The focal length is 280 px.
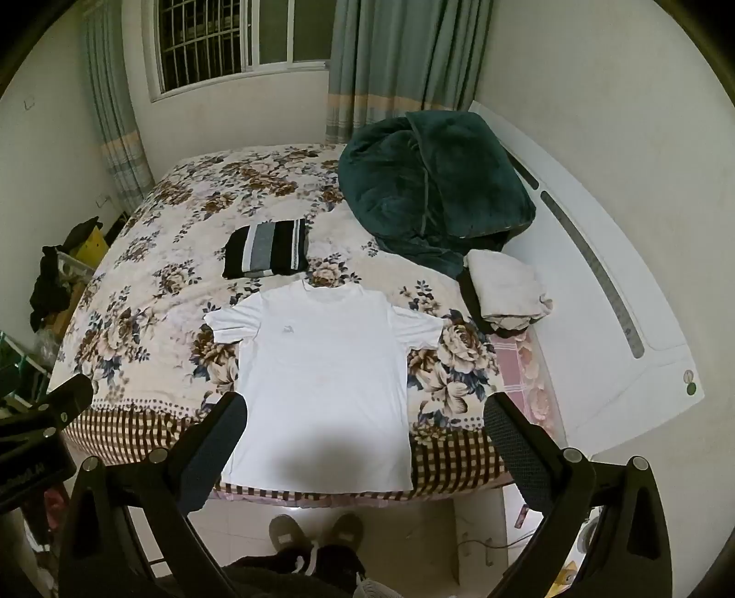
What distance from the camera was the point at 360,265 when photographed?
91.9 cm

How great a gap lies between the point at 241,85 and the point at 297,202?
3.504 ft

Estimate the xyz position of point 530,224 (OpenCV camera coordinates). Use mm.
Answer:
(613, -317, 874)

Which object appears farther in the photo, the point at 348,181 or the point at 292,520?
the point at 348,181

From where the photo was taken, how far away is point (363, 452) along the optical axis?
57.5 centimetres

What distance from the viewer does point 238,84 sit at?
1202 millimetres

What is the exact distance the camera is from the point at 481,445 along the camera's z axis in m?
0.59

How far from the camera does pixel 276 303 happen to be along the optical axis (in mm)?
798

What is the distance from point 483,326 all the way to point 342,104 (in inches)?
56.44

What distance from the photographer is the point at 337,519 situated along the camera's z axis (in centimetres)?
80.6

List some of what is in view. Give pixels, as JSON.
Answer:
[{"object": "white headboard", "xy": [611, 295]}]

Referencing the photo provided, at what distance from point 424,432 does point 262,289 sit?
613mm

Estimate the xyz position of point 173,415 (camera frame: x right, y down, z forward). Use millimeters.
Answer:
(-491, 271, 565)

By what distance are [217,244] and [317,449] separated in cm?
78.7

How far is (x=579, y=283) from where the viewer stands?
64.4cm

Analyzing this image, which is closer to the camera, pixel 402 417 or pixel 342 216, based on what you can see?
pixel 402 417

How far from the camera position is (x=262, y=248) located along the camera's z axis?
867 millimetres
